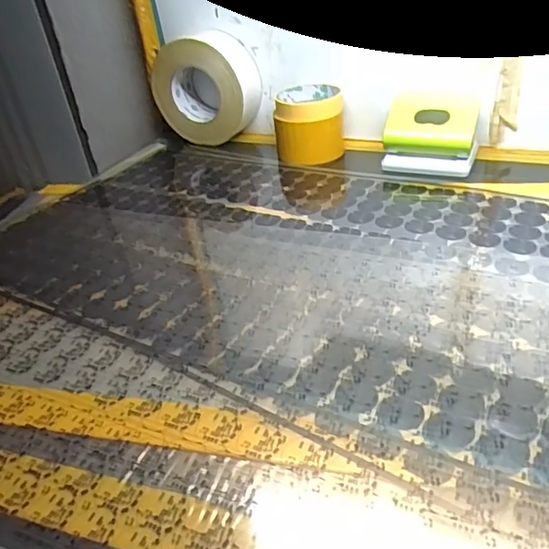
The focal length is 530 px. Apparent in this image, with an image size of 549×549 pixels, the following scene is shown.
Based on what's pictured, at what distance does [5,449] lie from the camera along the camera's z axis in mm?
335

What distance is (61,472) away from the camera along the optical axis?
1.036 feet

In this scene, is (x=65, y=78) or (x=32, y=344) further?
(x=65, y=78)

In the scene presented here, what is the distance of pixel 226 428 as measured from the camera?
12.90 inches

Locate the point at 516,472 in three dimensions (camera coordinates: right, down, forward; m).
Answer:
(0.130, 0.106, 0.282)

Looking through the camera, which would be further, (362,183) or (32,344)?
(362,183)

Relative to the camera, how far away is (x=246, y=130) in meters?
0.767

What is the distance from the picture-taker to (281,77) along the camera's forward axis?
719 mm

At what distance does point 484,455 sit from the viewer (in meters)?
0.293

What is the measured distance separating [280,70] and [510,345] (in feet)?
1.652

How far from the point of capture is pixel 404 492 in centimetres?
28.0

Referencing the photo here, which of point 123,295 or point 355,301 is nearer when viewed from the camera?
point 355,301

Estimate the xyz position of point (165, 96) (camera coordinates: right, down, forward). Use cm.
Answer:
(-15.3, -24.9, 73.8)

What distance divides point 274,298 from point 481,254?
0.184 meters

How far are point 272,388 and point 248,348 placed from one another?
0.045 metres

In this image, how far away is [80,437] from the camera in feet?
1.102

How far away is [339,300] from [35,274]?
0.288 m

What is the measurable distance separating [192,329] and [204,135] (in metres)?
0.421

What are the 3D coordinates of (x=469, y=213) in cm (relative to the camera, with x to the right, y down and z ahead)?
(19.0, -6.0, 51.4)

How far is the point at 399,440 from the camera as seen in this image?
1.006 feet

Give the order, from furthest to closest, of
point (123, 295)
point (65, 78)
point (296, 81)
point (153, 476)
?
point (65, 78) > point (296, 81) > point (123, 295) > point (153, 476)

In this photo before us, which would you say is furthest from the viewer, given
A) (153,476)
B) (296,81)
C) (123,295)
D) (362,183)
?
(296,81)

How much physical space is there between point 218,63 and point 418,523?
0.596 meters
